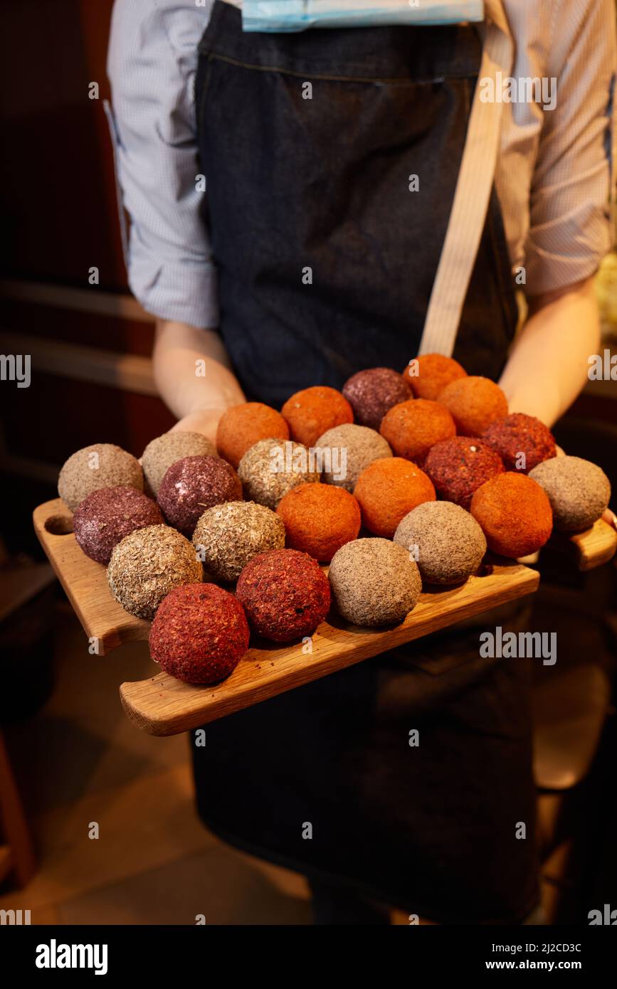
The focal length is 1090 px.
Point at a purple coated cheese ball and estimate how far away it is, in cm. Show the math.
Position in the image: (112, 519)
Edge pixels: (76, 539), (150, 499)
Apparent span = √((150 - 76)² + (539 - 499)²) = 84 px
Physical span ≈ 6.3 cm
Distance from the camera = focal length · physical span / apparent span = 1090 · 6.3 / 84 = 81.8 cm
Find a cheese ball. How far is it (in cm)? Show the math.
Position in the image: (198, 633)
Edge pixels: (177, 679), (220, 588)
Apparent span = √((220 - 177)² + (679 - 588)²) = 101 px
Physical span ≈ 6.7 cm
Distance from the camera = focal length · physical span / apparent span = 1090 · 6.7 / 101 = 72.3 cm
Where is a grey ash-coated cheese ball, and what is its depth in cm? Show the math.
Position in the image: (151, 568)
Edge pixels: (114, 596), (187, 539)
Apparent span = √((187 - 114)² + (596 - 539)²) = 93 px
Physical span ≈ 6.5 cm
Distance from the camera = focal length · physical span / apparent span = 1090 · 6.5 / 93 = 76.2 cm
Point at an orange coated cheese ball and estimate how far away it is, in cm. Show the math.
Position in the image: (512, 514)
Edge pixels: (492, 478), (534, 552)
Apparent span = √((534 - 492)² + (552 - 478)²) = 85 px
Physical span ≈ 6.4 cm
Distance from the camera = focal length · physical span / apparent span = 1090 · 6.4 / 85 = 82.1 cm
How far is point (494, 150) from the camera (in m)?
0.93
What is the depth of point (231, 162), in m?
0.97
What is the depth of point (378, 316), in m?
0.99
